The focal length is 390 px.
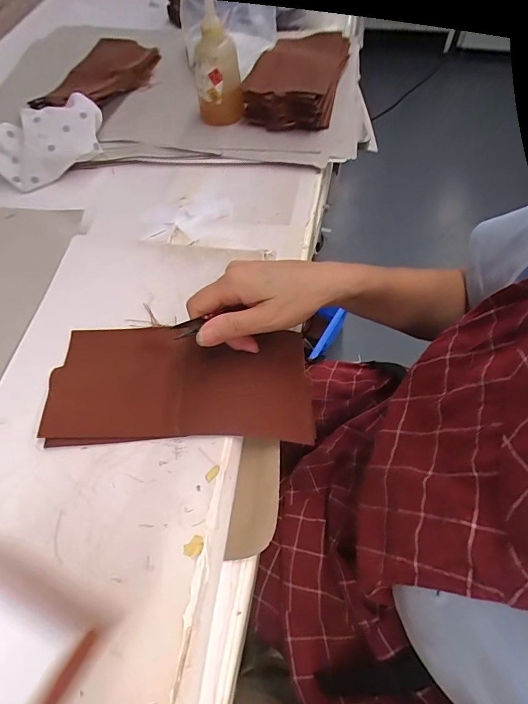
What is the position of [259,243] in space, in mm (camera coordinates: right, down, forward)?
(-6, -127, 465)

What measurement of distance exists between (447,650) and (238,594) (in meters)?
0.138

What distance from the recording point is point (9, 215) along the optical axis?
0.470m

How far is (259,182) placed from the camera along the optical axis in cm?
51.6

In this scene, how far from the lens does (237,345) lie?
349 mm

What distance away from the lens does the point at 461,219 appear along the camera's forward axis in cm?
185.2

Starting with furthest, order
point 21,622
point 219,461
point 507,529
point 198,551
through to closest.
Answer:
point 219,461
point 198,551
point 507,529
point 21,622

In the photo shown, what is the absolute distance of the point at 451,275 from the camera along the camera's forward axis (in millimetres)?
419

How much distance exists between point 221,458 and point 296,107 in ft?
1.576

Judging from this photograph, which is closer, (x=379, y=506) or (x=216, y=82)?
(x=379, y=506)

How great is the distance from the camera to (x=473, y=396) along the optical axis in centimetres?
28.2

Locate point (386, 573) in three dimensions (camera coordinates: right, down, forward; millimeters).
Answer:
(90, 163, 289)

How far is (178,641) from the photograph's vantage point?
0.252 m

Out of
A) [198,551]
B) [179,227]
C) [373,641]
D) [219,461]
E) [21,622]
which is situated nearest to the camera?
[21,622]

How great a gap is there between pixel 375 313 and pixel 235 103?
393mm

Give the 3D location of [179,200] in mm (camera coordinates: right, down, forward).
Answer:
(-110, -195, 510)

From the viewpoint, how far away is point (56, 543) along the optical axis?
0.286 metres

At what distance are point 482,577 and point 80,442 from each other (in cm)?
29.8

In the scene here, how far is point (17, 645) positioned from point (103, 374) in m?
0.259

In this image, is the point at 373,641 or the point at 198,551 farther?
the point at 373,641

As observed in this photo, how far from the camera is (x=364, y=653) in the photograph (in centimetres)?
40.0

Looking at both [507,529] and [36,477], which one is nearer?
[507,529]

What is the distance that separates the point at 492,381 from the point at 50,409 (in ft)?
1.142
